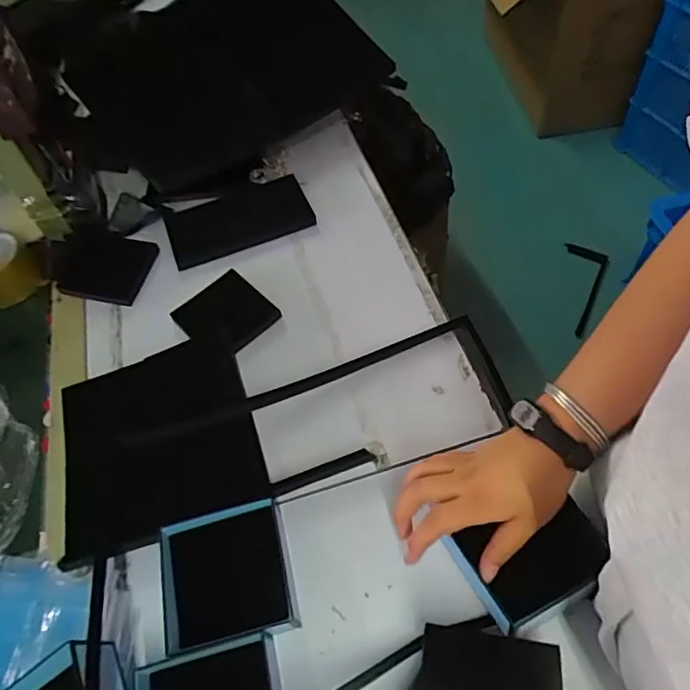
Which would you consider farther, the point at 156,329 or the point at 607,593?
the point at 156,329

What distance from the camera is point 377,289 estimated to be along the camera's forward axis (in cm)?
63.3

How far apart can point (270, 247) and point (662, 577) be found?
0.549 metres

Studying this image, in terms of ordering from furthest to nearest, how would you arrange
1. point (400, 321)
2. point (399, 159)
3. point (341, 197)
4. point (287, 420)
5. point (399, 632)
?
point (399, 159) → point (341, 197) → point (400, 321) → point (287, 420) → point (399, 632)

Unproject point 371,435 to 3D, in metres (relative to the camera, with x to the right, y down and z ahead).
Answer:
(0.026, 0.089, 0.526)

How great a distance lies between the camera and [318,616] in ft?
1.445

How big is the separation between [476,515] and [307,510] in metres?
0.159

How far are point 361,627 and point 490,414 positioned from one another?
22.5cm

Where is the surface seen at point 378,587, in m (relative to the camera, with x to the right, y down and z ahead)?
(0.028, 0.204, 0.451)

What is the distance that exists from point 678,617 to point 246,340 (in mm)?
460

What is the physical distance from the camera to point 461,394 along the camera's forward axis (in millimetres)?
544

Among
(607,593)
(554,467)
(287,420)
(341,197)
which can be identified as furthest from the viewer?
(341,197)

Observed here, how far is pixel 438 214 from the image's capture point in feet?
4.030

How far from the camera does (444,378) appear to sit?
55.4 cm

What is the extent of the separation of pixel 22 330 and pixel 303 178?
411 mm

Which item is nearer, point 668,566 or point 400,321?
point 668,566

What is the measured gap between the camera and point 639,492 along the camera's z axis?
0.245 meters

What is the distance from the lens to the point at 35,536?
0.511 metres

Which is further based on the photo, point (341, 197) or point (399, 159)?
point (399, 159)

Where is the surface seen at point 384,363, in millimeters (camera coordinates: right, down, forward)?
(41, 19, 564)

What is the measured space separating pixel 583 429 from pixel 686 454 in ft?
0.565

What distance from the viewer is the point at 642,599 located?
0.787ft

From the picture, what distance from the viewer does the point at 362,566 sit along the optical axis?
45.9 centimetres
